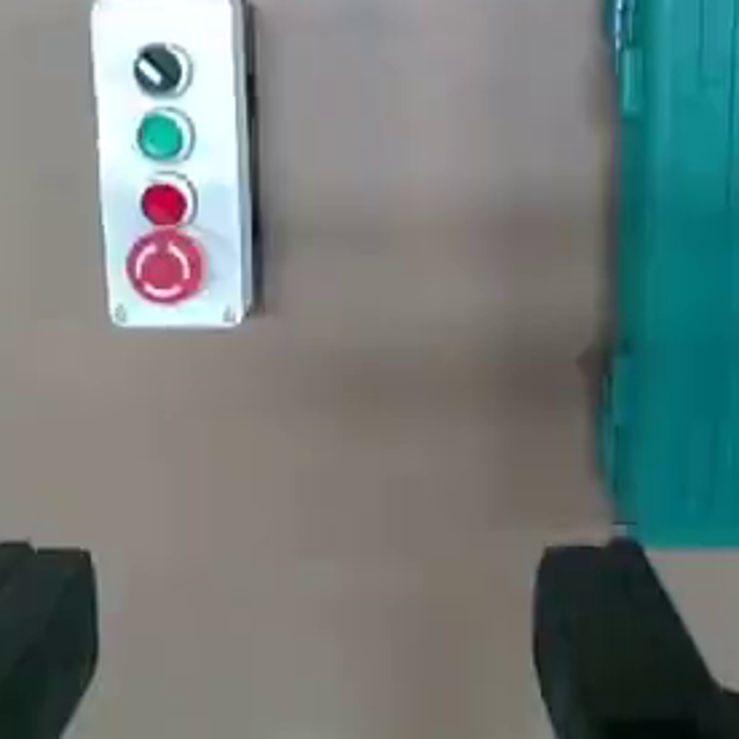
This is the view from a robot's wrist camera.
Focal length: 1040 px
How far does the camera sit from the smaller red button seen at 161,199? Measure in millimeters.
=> Its depth is about 521 millimeters.
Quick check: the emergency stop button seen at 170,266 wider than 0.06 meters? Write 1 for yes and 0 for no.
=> 0
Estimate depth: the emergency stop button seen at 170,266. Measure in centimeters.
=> That's 52.1 centimeters.
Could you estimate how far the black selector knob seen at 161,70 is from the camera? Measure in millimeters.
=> Somewhere near 508 millimeters.
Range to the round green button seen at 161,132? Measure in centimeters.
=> Looks like 51.5 centimeters.
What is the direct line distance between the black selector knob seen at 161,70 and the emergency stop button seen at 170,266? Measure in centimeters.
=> About 9.7 centimeters apart.
